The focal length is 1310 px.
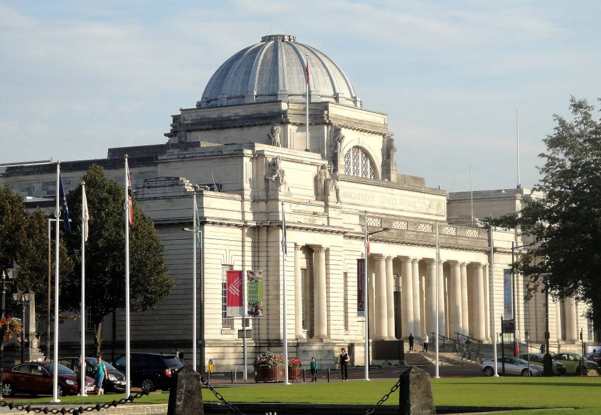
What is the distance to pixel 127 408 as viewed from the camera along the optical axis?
46.0m

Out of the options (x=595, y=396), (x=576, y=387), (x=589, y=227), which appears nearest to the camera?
(x=595, y=396)

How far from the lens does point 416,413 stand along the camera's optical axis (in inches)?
1421

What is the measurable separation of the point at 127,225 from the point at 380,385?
55.2ft

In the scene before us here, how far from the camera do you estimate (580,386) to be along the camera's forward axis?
63.2 meters

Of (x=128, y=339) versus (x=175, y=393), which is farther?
(x=128, y=339)

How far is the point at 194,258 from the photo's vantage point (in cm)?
7838

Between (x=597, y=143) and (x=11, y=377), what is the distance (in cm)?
3445

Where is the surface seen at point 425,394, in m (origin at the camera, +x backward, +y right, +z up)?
(-36.31, 3.47, -5.18)

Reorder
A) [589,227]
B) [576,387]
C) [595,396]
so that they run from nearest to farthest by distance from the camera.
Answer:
[595,396], [576,387], [589,227]

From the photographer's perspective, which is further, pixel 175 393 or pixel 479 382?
pixel 479 382

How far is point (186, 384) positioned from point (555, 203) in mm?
45793

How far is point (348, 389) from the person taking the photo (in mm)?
61094

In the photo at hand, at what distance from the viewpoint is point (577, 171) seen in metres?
75.4

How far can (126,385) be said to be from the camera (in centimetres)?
5450

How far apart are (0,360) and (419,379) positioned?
24634 millimetres

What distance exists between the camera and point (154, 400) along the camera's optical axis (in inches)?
2064

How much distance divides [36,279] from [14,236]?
3031 mm

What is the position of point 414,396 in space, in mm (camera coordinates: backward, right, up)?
(-36094, 3152, -5211)

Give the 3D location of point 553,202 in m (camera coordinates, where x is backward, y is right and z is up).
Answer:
(-77.69, 14.97, 0.32)

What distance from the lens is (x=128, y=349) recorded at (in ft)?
181

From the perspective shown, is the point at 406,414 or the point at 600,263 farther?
the point at 600,263

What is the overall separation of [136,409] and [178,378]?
9105 mm
